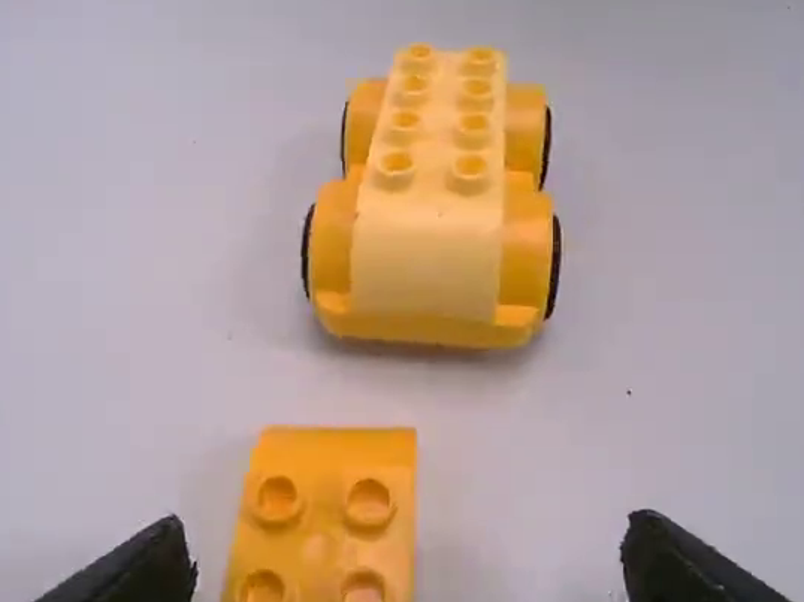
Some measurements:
Should the hand be moved left or right to match up with the block near [314, 553]?
1. right 2. left

2. left

What's the image-vertical offset of the block near [314, 553] from the gripper's line in the wrist camera?

down by 0.4cm

